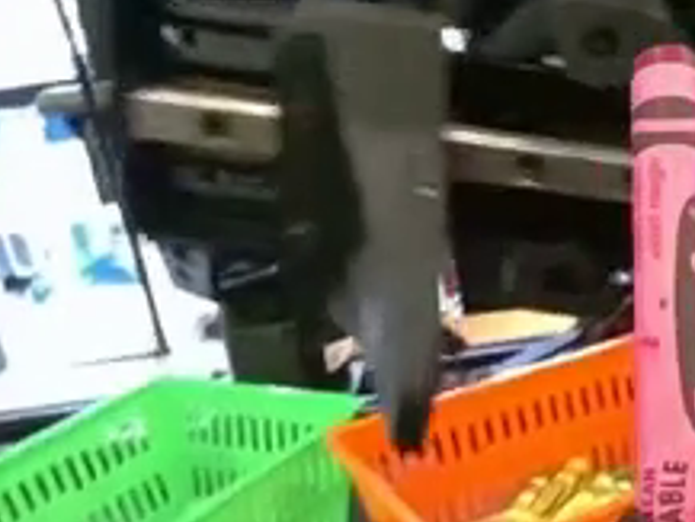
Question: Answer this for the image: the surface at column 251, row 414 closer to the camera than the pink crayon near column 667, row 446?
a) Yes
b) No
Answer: b)

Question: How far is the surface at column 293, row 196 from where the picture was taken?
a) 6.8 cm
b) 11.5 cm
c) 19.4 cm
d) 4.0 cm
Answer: c)

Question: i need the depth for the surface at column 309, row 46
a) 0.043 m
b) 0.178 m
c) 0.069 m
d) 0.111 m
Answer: b)

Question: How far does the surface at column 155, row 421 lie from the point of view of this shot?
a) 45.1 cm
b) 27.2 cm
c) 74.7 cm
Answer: a)

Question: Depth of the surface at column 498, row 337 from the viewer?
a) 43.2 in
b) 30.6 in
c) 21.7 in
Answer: c)

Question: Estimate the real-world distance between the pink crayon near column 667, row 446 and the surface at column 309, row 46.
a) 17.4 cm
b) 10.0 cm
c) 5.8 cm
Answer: b)

